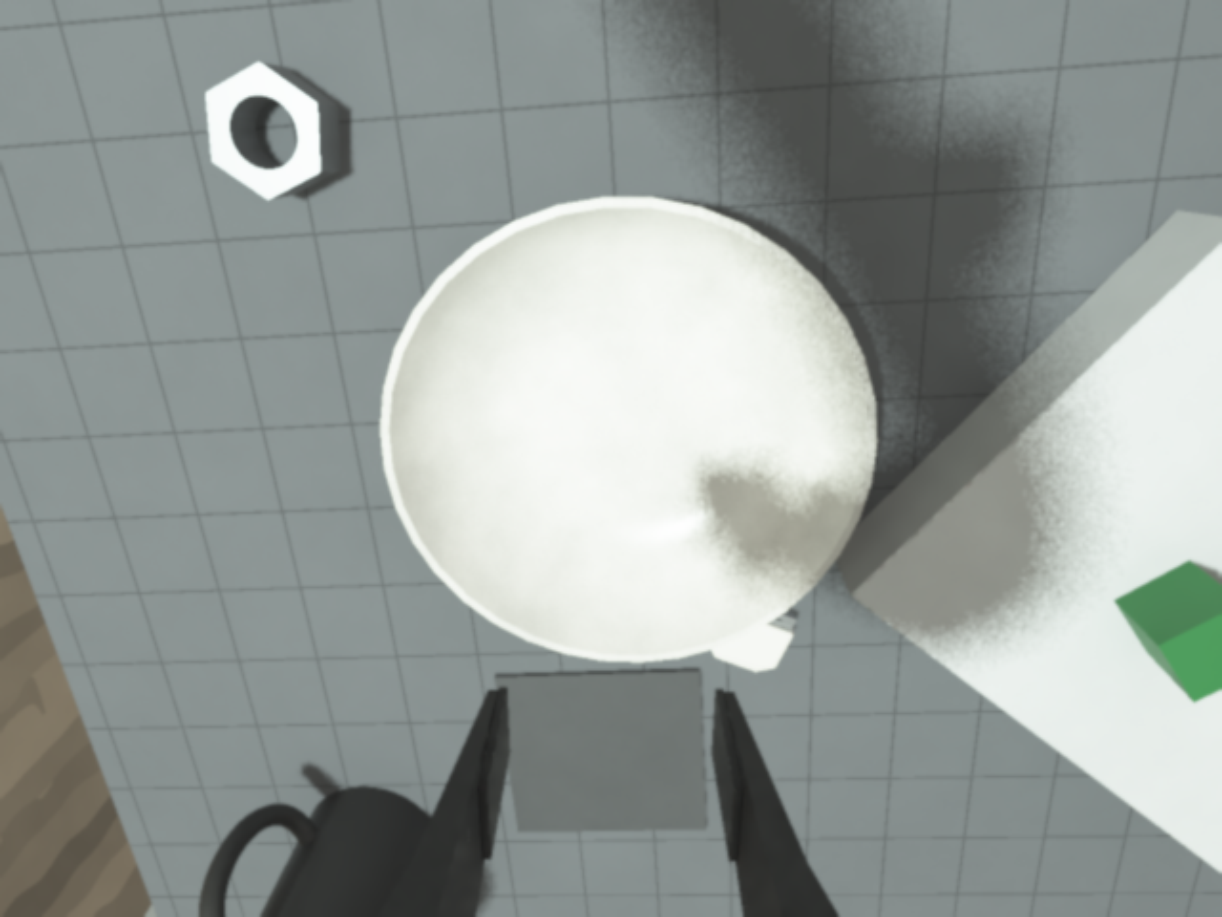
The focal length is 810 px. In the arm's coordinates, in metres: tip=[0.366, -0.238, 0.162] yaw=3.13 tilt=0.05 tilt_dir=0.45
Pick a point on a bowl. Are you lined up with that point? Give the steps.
Bowl: pixel (629, 428)
Going straight down, the gripper lands at: (633, 429)
Error right in the picture ≈ -0.002 m
Error up in the picture ≈ 0.000 m
Picture right, in the arm's axes = (cos(yaw), sin(yaw)) = (cos(3.13), sin(3.13)) = (-1.000, 0.012)
Picture up, in the arm's axes = (-sin(yaw), cos(yaw)) = (-0.012, -1.000)
Move = error right · picture right + error up · picture up = -0.002 · (-1.000, 0.012) + 0.000 · (-0.012, -1.000) = (0.002, 0.000) m
Target = tip + move = (0.366, -0.238) + (0.002, 0.000) = (0.368, -0.238) m
Distance to move = √(0.002² + 0.000²) = 0.002 m
Lined up (within 0.02 m)? 0.002 < 0.02, so yes
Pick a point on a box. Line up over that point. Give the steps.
Box: pixel (1079, 532)
Going straight down, the gripper lands at: (633, 429)
Error right in the picture ≈ 0.167 m
Error up in the picture ≈ -0.024 m
Picture right, in the arm's axes = (cos(yaw), sin(yaw)) = (cos(3.13), sin(3.13)) = (-1.000, 0.012)
Picture up, in the arm's axes = (-sin(yaw), cos(yaw)) = (-0.012, -1.000)
Move = error right · picture right + error up · picture up = 0.167 · (-1.000, 0.012) + (-0.024) · (-0.012, -1.000) = (-0.167, 0.026) m
Target = tip + move = (0.366, -0.238) + (-0.167, 0.026) = (0.199, -0.212) m
Distance to move = √((-0.167)² + 0.026²) = 0.169 m
Already lined up (within 0.02 m)? 0.169 ≥ 0.02, so no
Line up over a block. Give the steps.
Block: pixel (1180, 627)
Going straight down, the gripper lands at: (633, 429)
Error right in the picture ≈ 0.195 m
Error up in the picture ≈ -0.047 m
Picture right, in the arm's axes = (cos(yaw), sin(yaw)) = (cos(3.13), sin(3.13)) = (-1.000, 0.012)
Picture up, in the arm's axes = (-sin(yaw), cos(yaw)) = (-0.012, -1.000)
Move = error right · picture right + error up · picture up = 0.195 · (-1.000, 0.012) + (-0.047) · (-0.012, -1.000) = (-0.194, 0.049) m
Target = tip + move = (0.366, -0.238) + (-0.194, 0.049) = (0.172, -0.189) m
Distance to move = √((-0.194)² + 0.049²) = 0.200 m
Already lined up (within 0.02 m)? 0.200 ≥ 0.02, so no
